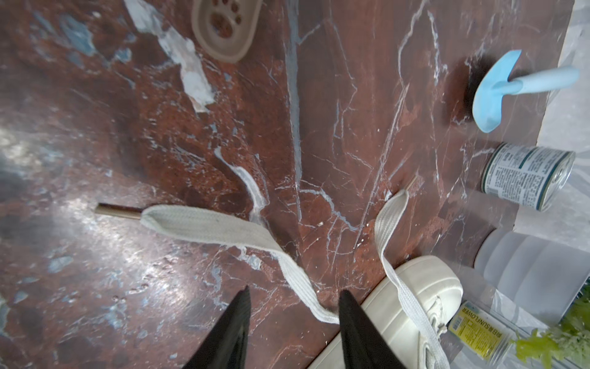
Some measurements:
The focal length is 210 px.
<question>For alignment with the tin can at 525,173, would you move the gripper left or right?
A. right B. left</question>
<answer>A</answer>
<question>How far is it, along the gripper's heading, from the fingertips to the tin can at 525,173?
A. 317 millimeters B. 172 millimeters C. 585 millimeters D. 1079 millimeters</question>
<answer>B</answer>
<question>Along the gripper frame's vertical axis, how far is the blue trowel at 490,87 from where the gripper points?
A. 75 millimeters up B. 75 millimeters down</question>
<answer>A</answer>
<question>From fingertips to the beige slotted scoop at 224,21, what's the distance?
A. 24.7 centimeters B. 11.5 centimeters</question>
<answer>B</answer>
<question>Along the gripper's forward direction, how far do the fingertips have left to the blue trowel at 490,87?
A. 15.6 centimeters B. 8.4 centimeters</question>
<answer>A</answer>
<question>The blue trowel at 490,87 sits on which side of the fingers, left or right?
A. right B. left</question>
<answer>A</answer>
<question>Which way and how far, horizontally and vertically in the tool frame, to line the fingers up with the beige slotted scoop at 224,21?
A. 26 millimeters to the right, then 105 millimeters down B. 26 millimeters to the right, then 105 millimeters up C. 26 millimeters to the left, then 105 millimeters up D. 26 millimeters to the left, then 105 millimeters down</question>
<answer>C</answer>
